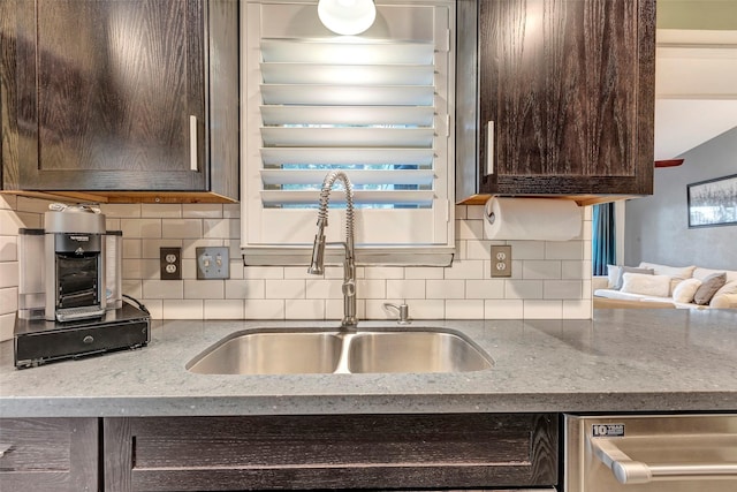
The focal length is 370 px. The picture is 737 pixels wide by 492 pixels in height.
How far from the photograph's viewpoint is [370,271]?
129 cm

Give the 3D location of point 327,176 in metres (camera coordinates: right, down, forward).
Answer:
(-0.12, -0.21, 1.10)

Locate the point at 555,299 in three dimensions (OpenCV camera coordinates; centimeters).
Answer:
(66, 19, 132)

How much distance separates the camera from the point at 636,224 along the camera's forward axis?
6.36 meters

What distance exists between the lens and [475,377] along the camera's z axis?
754 mm

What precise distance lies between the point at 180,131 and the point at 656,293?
577 cm

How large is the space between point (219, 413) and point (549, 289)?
1.13 metres

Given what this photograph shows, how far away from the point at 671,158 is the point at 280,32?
6565 mm

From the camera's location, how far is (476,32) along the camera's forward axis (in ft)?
3.33

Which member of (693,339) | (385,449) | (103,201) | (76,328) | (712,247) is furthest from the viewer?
(712,247)

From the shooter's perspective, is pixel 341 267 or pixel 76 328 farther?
pixel 341 267

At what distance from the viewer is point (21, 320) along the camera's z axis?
2.96 ft

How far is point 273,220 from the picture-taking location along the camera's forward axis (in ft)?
4.07

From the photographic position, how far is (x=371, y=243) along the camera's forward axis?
1264 millimetres

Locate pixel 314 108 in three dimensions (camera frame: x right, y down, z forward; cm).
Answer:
(-18, -45, 122)

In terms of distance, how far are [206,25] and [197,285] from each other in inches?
31.0

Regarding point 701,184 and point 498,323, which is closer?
point 498,323

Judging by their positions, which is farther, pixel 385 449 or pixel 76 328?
pixel 76 328

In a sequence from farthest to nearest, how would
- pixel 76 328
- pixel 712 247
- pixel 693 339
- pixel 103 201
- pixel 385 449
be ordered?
1. pixel 712 247
2. pixel 103 201
3. pixel 693 339
4. pixel 76 328
5. pixel 385 449

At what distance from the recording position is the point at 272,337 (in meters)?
1.19

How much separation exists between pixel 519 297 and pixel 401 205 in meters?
0.53

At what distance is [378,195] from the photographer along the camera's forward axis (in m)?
1.24

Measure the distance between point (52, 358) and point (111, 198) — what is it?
0.60 metres
